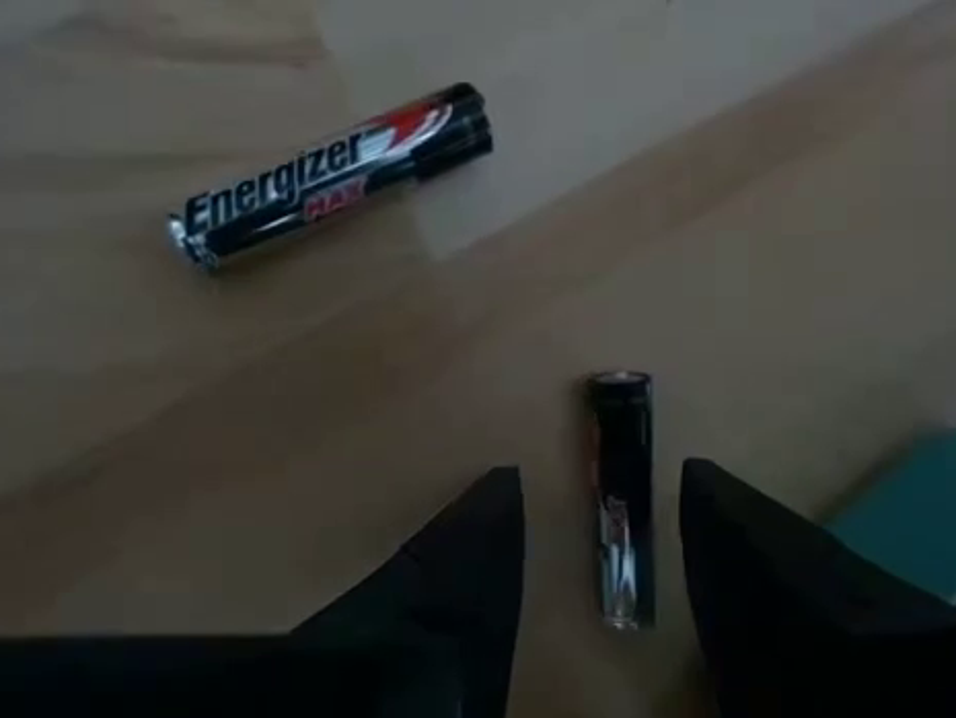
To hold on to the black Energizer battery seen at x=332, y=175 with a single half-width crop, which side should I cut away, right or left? right
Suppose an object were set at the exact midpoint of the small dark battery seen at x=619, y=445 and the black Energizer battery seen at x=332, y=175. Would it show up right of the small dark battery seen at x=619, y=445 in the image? no
